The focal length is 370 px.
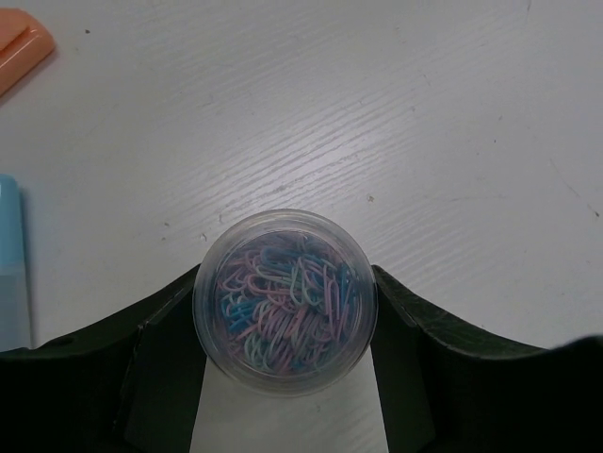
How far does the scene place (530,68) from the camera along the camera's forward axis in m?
0.206

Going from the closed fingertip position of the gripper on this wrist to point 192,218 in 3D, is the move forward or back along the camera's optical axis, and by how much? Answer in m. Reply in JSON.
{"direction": "forward", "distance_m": 0.030}

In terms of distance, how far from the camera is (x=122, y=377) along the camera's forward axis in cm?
7.3

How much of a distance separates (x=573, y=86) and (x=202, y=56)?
0.206 m

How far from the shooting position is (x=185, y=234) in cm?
17.8

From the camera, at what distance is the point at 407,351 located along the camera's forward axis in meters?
0.088

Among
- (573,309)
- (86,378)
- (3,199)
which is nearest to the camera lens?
(86,378)

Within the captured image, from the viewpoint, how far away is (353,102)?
19.4cm

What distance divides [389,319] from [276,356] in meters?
0.040

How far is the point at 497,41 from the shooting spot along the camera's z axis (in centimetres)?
20.6

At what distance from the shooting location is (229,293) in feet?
0.418

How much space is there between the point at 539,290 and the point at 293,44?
18.2cm

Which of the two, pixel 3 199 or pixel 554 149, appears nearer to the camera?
pixel 3 199

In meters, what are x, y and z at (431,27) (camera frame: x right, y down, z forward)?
(0.072, -0.114, 0.204)

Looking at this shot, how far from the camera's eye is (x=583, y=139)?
20.2cm

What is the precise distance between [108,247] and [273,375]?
0.350 feet

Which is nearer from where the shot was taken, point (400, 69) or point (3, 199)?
point (3, 199)

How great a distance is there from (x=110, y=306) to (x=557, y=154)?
0.243 meters

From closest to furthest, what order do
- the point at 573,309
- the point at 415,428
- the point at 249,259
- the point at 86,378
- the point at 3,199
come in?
the point at 86,378 < the point at 415,428 < the point at 249,259 < the point at 3,199 < the point at 573,309

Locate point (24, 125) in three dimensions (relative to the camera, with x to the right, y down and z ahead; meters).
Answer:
(-0.138, -0.052, 0.179)

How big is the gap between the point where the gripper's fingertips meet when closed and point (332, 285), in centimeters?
2.7

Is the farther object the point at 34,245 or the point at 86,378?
the point at 34,245

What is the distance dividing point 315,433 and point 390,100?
17.1 centimetres

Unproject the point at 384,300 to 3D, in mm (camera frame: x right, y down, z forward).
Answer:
(24, 21, 111)

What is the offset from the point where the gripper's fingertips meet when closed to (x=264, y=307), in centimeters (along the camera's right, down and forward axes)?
(-0.8, 0.9, -2.5)

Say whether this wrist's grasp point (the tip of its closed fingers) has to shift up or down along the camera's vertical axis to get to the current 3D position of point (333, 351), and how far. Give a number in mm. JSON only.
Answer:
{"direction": "down", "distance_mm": 24}

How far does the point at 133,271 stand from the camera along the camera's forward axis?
0.569 feet
